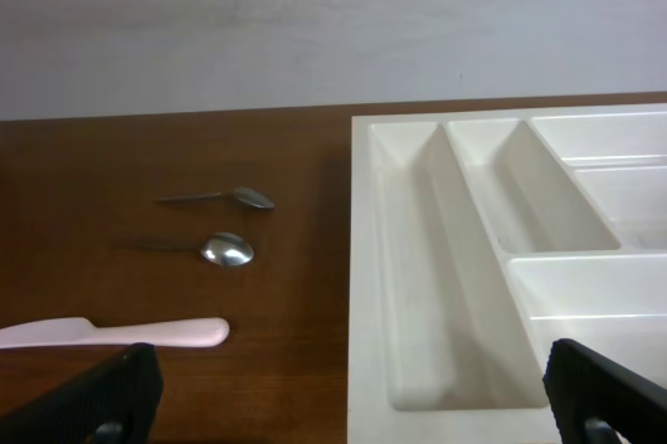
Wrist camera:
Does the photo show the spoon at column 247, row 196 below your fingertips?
Nope

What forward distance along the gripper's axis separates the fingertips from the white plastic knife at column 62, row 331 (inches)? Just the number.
5.7

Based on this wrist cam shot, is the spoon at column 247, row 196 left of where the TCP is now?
Yep

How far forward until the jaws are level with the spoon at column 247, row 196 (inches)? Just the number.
11.5

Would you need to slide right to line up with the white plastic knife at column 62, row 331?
Nope

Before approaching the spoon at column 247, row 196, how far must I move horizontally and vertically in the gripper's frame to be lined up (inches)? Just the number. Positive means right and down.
(-4.1, 3.2)

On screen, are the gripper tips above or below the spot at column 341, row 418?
Above

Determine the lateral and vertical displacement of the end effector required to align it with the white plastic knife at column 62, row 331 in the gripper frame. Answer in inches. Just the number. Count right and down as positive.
(-8.0, 4.7)

